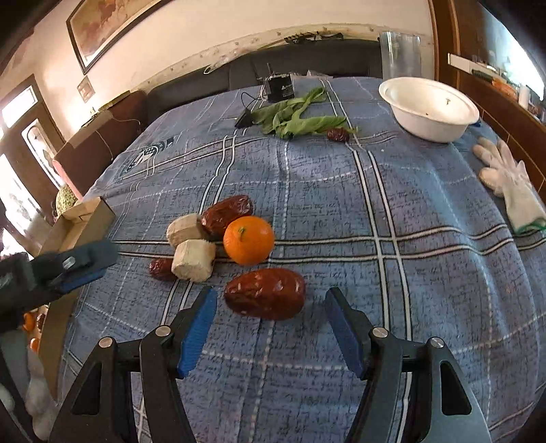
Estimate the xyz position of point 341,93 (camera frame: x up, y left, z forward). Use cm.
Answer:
(28.3, -14.4, 33.2)

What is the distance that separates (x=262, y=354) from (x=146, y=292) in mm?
116

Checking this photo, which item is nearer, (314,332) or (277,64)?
(314,332)

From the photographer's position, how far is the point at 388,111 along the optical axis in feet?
0.824

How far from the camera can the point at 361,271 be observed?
129 millimetres

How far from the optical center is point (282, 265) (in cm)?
14.7

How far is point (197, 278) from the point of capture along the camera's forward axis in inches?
5.86

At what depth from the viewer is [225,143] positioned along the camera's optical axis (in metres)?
0.274

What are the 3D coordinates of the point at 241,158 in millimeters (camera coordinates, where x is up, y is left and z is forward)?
(92, 34, 238)

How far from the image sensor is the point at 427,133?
18.1 centimetres

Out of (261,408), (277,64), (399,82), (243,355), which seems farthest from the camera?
(277,64)

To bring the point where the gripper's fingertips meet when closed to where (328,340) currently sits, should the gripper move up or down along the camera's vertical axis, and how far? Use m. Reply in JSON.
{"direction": "down", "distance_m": 0.025}

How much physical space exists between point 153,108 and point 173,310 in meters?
1.737

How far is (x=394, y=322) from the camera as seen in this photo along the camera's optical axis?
102mm

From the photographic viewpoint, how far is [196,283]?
6.07 inches

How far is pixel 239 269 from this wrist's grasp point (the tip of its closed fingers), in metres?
0.036

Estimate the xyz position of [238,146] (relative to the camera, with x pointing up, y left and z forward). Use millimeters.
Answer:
(115, 41, 253)

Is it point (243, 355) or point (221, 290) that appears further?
point (221, 290)

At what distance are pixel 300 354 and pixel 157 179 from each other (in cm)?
28.7

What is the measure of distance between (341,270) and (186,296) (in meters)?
0.115

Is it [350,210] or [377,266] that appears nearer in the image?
[377,266]

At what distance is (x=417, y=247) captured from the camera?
0.124m

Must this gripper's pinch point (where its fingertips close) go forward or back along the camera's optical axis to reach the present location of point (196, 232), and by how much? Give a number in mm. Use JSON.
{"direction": "forward", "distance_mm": 30}

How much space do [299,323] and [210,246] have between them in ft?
0.269

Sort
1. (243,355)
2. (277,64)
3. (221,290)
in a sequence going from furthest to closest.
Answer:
(277,64)
(221,290)
(243,355)

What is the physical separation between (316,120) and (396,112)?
113mm

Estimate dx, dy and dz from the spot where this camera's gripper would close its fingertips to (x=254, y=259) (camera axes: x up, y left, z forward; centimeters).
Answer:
(2.0, 1.1, 1.2)
